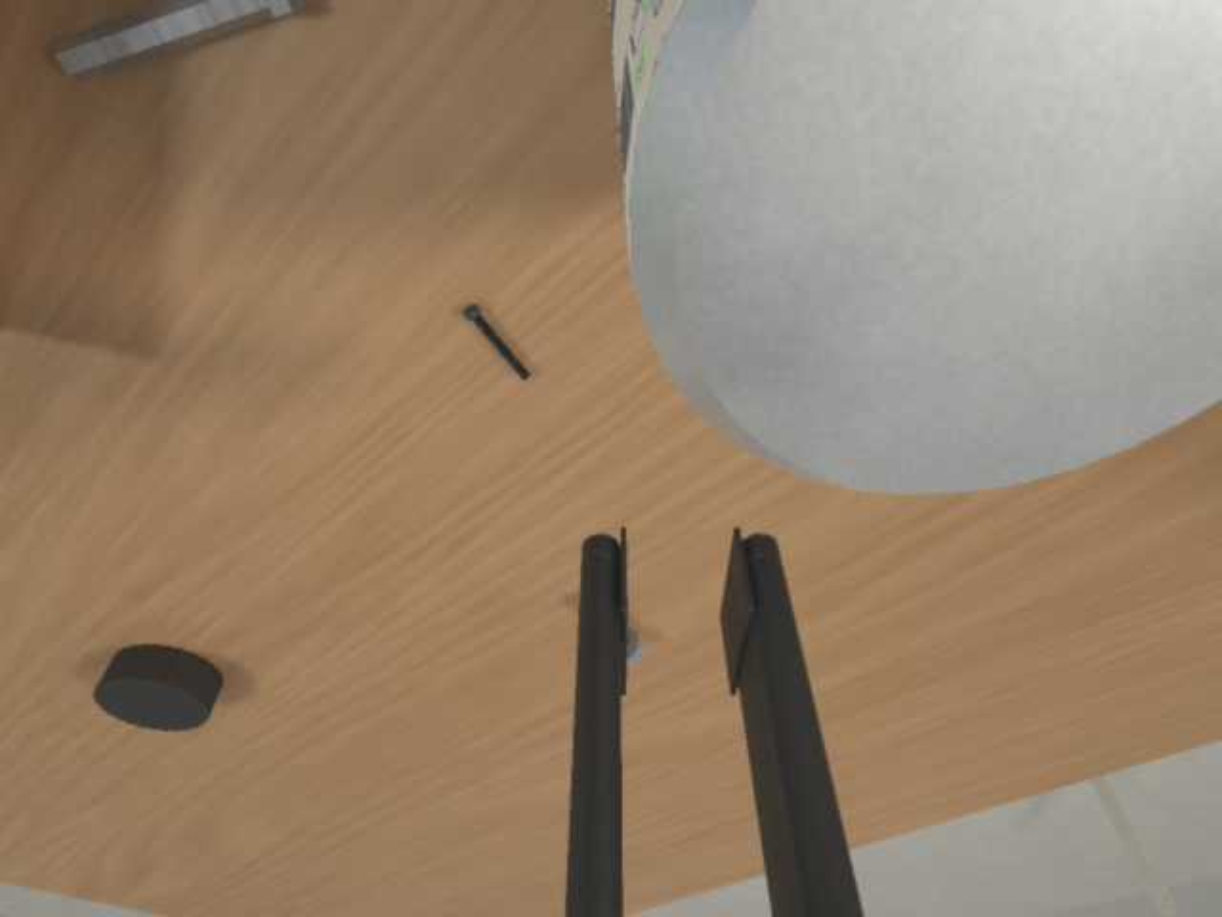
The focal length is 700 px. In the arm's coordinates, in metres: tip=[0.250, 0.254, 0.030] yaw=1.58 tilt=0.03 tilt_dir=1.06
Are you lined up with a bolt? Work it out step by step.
Bolt: at (495, 341)
Spot straight below the gripper: (644, 290)
Offset right in the picture ≈ -0.041 m
Offset up in the picture ≈ -0.013 m
Picture right, in the arm's axes = (cos(yaw), sin(yaw)) = (cos(1.58), sin(1.58)) = (-0.009, 1.000)
Picture up, in the arm's axes = (-sin(yaw), cos(yaw)) = (-1.000, -0.009)
Move = offset right * picture right + offset up * picture up = -0.041 * (-0.009, 1.000) + (-0.013) * (-1.000, -0.009) = (0.013, -0.041) m
New position = tip + move = (0.250, 0.254) + (0.013, -0.041) = (0.263, 0.213) m
Length of the move = sqrt(0.013^2 + (-0.041)^2) = 0.043 m
Lined up (within 0.02 m)? 0.043 >= 0.02, so no
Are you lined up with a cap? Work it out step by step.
Cap: at (159, 688)
Spot straight below the gripper: (644, 290)
Offset right in the picture ≈ -0.197 m
Offset up in the picture ≈ -0.168 m
Picture right, in the arm's axes = (cos(yaw), sin(yaw)) = (cos(1.58), sin(1.58)) = (-0.009, 1.000)
Picture up, in the arm's axes = (-sin(yaw), cos(yaw)) = (-1.000, -0.009)
Move = offset right * picture right + offset up * picture up = -0.197 * (-0.009, 1.000) + (-0.168) * (-1.000, -0.009) = (0.170, -0.195) m
New position = tip + move = (0.250, 0.254) + (0.170, -0.195) = (0.420, 0.059) m
Length of the move = sqrt(0.170^2 + (-0.195)^2) = 0.259 m
Lined up (within 0.02 m)? 0.259 >= 0.02, so no
